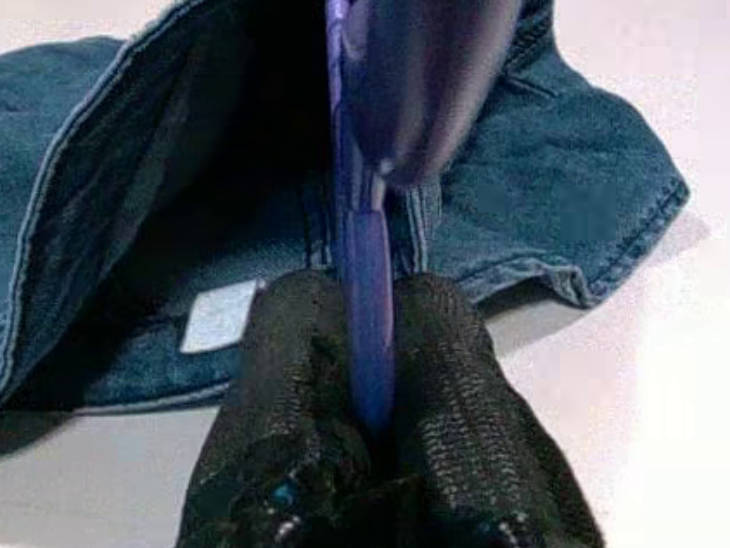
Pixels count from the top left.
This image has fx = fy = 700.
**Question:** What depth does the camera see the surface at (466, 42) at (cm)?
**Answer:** Approx. 6.6 cm

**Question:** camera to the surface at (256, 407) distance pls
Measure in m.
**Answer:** Approx. 0.065 m

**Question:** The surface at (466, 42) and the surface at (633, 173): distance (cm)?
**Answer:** Approx. 22.9 cm

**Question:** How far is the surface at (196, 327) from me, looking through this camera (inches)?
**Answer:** Approx. 8.4 in

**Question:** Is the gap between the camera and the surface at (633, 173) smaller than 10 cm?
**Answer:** Nope

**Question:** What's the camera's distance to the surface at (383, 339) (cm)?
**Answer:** Approx. 7.1 cm

